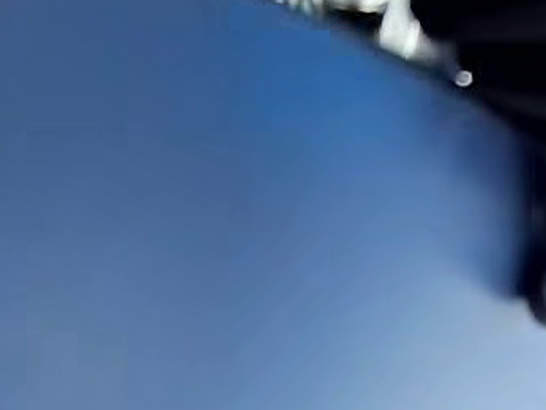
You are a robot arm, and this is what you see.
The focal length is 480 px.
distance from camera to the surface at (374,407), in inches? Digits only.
2.6
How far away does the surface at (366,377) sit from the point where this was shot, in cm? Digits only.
6.4
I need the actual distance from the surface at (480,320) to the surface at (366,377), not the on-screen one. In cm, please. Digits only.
2.2
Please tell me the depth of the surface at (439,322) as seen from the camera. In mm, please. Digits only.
67
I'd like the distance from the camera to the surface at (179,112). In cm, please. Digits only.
4.4
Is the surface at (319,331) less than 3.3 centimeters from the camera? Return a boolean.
false
